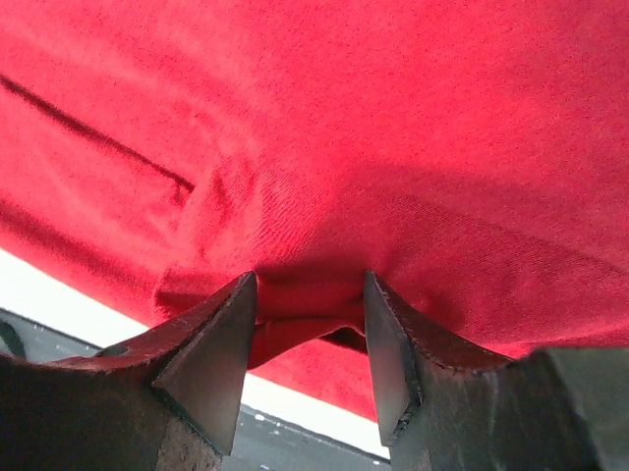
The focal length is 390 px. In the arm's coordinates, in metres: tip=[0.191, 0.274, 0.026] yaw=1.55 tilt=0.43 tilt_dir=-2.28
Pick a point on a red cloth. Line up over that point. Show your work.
Red cloth: pixel (393, 118)
Where the gripper would land: (308, 281)
Offset right in the picture ≈ 0.026 m
Offset up in the picture ≈ 0.064 m
Picture right, in the arm's axes = (cos(yaw), sin(yaw)) = (cos(1.55), sin(1.55)) = (0.021, 1.000)
Picture up, in the arm's axes = (-sin(yaw), cos(yaw)) = (-1.000, 0.021)
Move = offset right × picture right + offset up × picture up = 0.026 × (0.021, 1.000) + 0.064 × (-1.000, 0.021) = (-0.063, 0.027) m
Goal = tip + move = (0.191, 0.274) + (-0.063, 0.027) = (0.128, 0.301) m
Distance to move = √((-0.063)² + 0.027²) = 0.069 m
Already lined up (within 0.02 m)? 0.069 ≥ 0.02, so no
